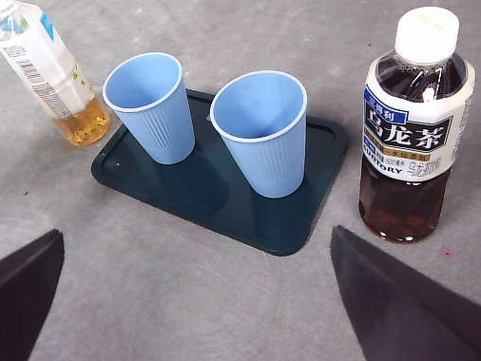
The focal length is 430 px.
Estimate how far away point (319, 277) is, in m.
0.371
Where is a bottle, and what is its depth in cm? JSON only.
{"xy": [420, 85], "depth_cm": 24.9}
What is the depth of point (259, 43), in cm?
58.5
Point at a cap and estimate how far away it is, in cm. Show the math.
Pixel: (427, 31)
Edges: (422, 63), (431, 7)
Span in pixels = √((431 - 422)² + (63 - 7)²) = 57 px
Actual span ≈ 3.2 cm
Depth = focal length · actual span / span in pixels = 430 · 3.2 / 57 = 24.1 cm
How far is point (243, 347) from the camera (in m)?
0.351
